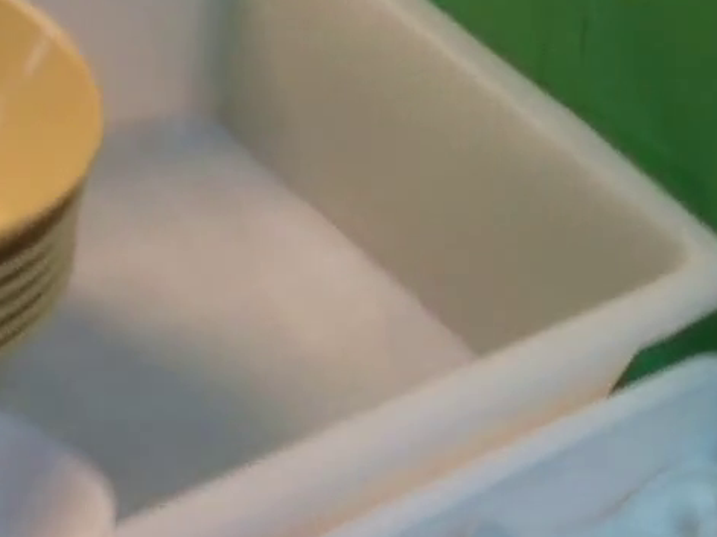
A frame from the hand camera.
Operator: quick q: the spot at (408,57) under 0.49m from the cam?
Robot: nope
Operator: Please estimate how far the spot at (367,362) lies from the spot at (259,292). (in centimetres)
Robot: roughly 7.0cm
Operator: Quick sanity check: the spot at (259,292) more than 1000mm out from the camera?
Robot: nope
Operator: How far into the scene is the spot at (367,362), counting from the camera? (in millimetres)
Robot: roughly 743mm
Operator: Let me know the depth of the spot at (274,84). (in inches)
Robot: roughly 33.2in
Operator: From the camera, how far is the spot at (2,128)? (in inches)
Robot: roughly 26.3in
